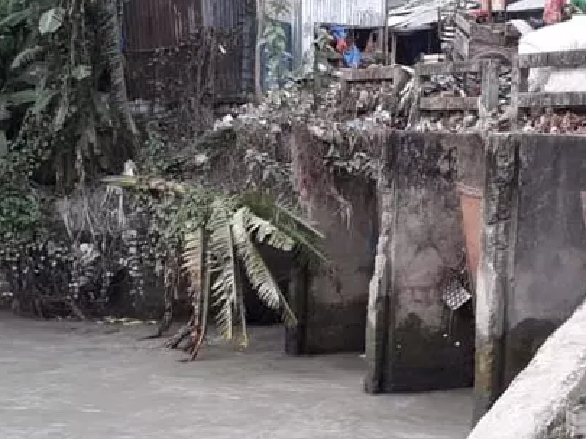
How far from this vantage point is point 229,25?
1797 cm

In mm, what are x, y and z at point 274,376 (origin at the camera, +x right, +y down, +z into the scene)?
(-213, 1781, 11384)

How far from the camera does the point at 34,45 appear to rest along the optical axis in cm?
1472

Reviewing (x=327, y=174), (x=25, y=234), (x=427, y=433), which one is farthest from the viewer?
(x=25, y=234)

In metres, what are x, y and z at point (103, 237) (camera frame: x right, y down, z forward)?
(-2.71, 0.26, 14.32)

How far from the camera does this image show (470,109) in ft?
36.6

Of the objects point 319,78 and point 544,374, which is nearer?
point 544,374

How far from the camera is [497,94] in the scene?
10525 millimetres

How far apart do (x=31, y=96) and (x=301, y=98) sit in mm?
4019

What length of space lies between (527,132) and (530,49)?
245 cm

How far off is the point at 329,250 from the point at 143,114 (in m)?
4.87

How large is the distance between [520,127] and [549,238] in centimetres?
166

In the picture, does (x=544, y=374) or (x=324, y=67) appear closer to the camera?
(x=544, y=374)

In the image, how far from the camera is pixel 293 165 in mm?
12560

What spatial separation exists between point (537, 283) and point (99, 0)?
8.34 m

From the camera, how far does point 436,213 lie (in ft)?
33.9

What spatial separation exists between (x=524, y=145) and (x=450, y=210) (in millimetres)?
1947

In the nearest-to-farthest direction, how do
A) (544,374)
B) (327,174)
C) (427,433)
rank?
(544,374)
(427,433)
(327,174)

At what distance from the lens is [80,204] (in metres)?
14.5

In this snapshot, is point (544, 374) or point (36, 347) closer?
point (544, 374)

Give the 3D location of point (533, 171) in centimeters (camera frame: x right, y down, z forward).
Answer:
(201, -40, 855)

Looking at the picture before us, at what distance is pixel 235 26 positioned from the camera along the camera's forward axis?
1792 cm

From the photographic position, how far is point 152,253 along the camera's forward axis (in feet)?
46.1
